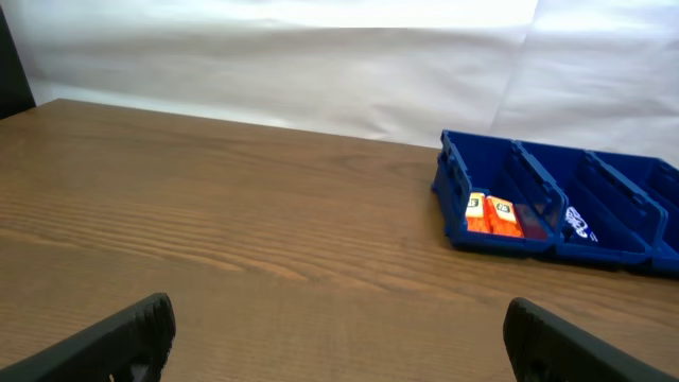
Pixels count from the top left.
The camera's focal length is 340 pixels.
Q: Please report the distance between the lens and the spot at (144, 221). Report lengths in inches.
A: 14.8
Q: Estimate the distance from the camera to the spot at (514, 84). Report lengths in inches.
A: 21.2
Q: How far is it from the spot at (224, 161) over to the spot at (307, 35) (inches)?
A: 9.4
